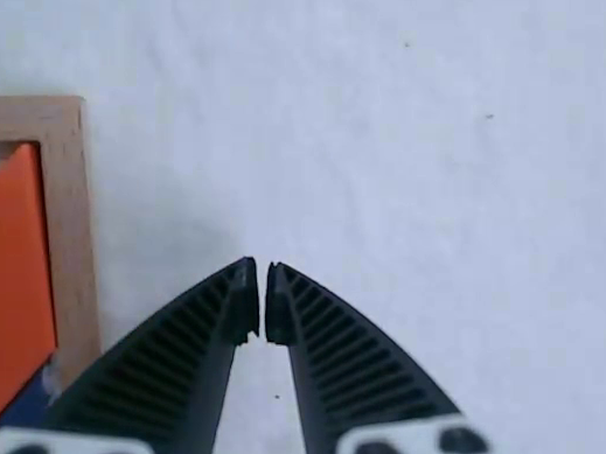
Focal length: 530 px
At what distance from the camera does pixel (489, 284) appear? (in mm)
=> 145 millimetres or so.
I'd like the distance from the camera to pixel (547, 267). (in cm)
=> I'd estimate 14.8 centimetres.
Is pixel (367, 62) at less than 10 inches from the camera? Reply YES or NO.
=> YES
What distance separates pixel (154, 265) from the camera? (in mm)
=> Roughly 130 millimetres.
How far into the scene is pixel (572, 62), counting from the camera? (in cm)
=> About 14.2 centimetres.
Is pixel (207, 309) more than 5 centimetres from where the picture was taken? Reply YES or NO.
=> YES
